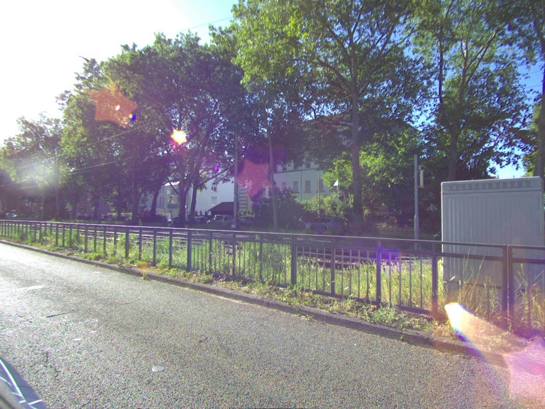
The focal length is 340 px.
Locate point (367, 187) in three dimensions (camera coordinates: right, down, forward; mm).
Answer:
(10794, -1818, 38482)

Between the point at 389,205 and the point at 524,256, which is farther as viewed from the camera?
the point at 389,205

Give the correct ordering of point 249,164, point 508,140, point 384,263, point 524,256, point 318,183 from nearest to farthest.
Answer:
point 524,256
point 384,263
point 508,140
point 249,164
point 318,183

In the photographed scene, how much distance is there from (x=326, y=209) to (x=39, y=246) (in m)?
35.2

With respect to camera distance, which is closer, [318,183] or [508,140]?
[508,140]

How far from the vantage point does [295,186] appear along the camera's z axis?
51.8 metres

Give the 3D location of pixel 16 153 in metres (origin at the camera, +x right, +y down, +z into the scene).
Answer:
(-43.56, -8.41, 58.54)

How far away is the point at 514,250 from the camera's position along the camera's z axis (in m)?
3.45

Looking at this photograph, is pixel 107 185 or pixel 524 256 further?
pixel 107 185

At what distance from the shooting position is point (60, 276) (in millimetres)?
7888

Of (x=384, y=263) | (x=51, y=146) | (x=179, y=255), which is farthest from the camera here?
(x=51, y=146)

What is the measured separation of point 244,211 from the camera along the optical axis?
5879cm

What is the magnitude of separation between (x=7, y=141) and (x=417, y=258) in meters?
68.7

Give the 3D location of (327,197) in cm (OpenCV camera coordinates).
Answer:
(775, -96, 4781)

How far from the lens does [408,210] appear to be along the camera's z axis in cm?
3637

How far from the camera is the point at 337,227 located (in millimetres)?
26776

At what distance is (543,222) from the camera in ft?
11.7

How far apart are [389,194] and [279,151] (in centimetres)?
1329

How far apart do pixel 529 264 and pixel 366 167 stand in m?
38.3

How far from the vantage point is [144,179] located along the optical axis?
44147mm

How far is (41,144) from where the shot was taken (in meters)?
57.4

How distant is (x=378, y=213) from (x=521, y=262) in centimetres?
4073

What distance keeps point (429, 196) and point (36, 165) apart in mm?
61887
